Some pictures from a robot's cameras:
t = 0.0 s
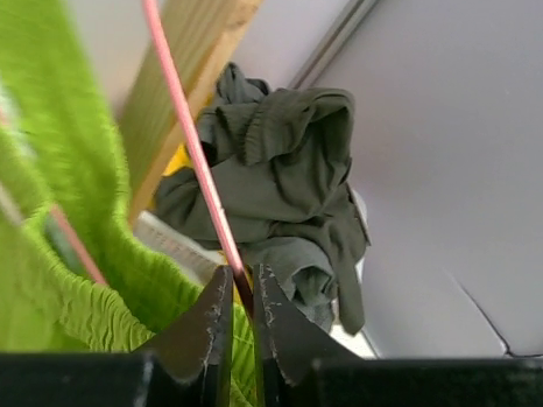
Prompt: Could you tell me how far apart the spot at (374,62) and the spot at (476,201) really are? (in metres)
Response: 0.269 meters

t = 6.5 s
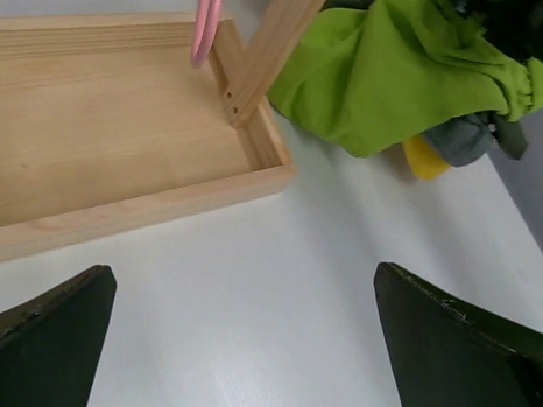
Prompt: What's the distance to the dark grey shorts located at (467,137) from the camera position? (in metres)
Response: 0.600 meters

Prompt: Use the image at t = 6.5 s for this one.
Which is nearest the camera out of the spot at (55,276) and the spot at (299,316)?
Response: the spot at (55,276)

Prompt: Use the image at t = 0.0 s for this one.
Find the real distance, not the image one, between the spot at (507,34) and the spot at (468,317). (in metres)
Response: 0.402 meters

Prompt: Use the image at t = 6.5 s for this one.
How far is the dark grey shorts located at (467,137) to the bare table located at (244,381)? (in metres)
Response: 0.408 meters

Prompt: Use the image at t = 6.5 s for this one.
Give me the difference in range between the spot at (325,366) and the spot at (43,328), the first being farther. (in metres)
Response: 0.418 meters

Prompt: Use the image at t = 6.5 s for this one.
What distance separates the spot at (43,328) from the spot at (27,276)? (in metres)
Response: 0.378 meters

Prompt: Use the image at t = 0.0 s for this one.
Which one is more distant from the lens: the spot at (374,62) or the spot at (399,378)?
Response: the spot at (374,62)

